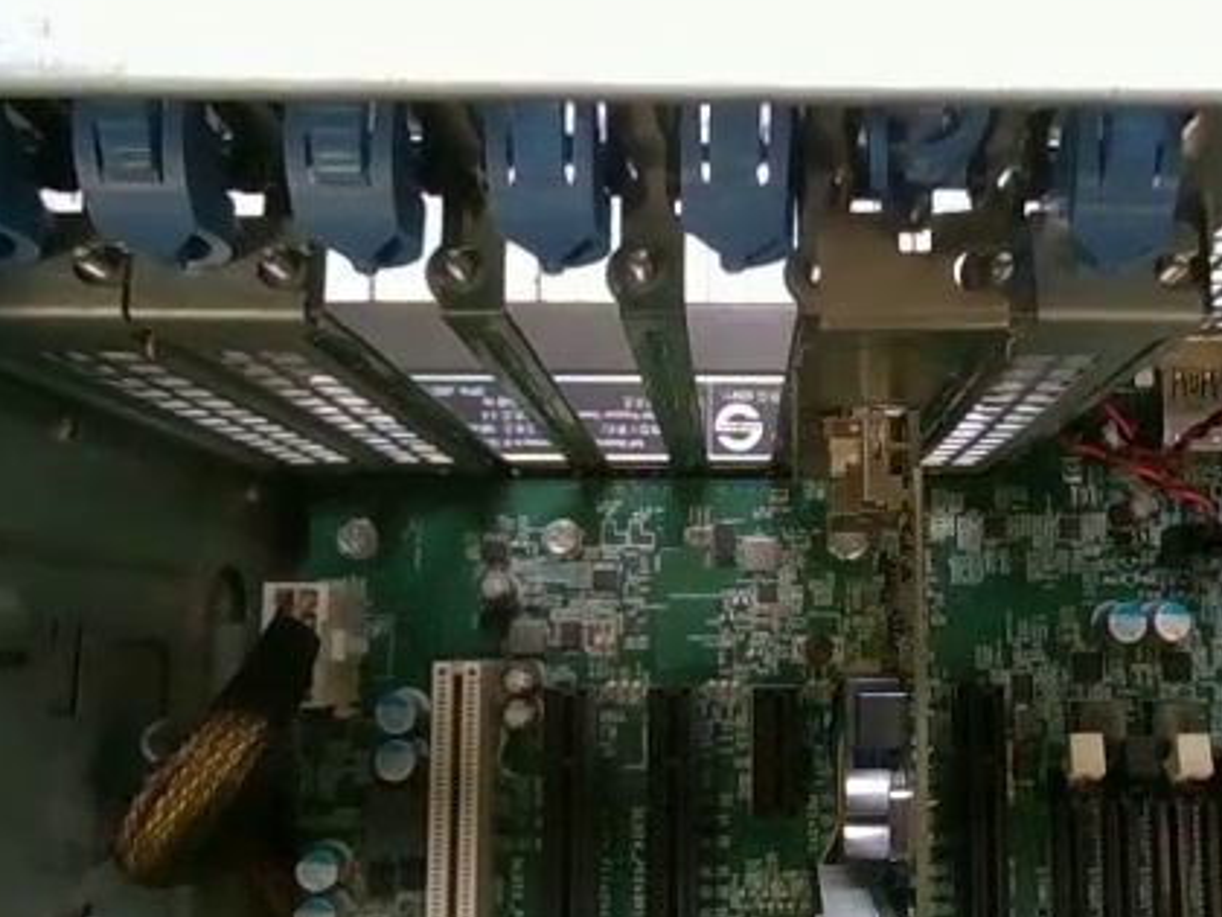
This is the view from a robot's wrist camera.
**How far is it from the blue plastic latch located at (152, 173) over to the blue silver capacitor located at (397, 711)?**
Approximately 12.9 cm

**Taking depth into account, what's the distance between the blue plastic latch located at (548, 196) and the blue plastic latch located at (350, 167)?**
Approximately 1.9 cm

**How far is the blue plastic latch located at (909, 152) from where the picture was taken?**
Approximately 11.9 cm

